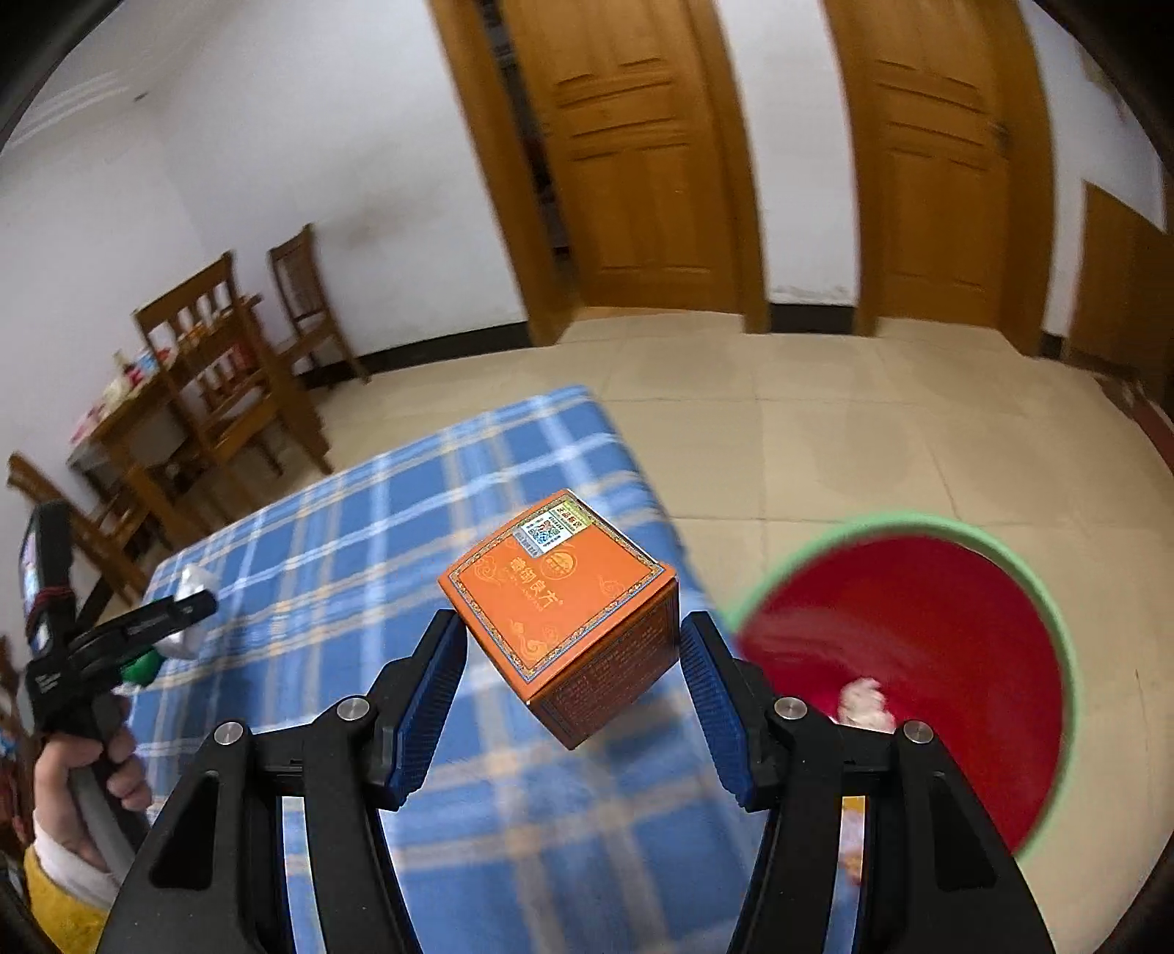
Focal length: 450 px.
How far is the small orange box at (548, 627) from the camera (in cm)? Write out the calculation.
Physical span ≈ 4.2 cm
Edge pixels: (498, 669), (643, 552)
Apparent span = √((643 - 498)² + (669 - 552)²) = 186 px
Depth = focal length · physical span / apparent span = 450 · 4.2 / 186 = 10.2 cm
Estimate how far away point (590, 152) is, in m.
1.518
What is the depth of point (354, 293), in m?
1.876
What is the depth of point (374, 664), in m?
0.228
